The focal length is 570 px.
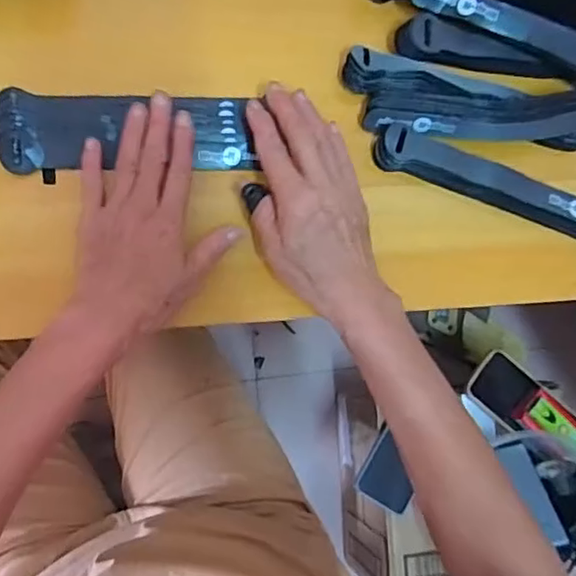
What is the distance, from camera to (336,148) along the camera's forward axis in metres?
0.41

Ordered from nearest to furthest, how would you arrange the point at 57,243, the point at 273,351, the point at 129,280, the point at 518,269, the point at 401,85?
the point at 129,280
the point at 57,243
the point at 401,85
the point at 518,269
the point at 273,351

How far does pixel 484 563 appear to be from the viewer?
1.138ft

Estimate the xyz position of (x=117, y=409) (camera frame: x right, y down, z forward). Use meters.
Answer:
(-0.167, 0.119, 0.533)

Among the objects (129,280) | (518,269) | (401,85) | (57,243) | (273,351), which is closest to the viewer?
(129,280)

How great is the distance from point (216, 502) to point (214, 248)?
243 millimetres

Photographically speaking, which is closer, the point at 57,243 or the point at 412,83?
the point at 57,243

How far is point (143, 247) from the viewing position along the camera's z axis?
0.36 meters

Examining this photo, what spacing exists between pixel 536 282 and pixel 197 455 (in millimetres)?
319

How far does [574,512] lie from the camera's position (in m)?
0.73

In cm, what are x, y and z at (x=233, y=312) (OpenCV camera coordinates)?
(-4.4, 2.0, 44.2)

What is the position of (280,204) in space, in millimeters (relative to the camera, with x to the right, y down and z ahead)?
(-7, -55, 384)

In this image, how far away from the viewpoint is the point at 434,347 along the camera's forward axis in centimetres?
93.9

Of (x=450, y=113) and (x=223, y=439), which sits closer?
(x=450, y=113)

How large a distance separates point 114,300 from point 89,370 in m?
0.04

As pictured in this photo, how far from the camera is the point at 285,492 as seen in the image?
508 millimetres

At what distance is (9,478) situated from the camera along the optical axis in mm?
290

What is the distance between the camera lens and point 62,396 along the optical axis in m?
0.31

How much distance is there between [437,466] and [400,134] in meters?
0.23

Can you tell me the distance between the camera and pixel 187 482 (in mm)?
493

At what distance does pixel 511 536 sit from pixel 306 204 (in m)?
0.24

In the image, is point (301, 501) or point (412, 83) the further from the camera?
point (301, 501)

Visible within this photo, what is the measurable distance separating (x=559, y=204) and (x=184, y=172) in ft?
0.93
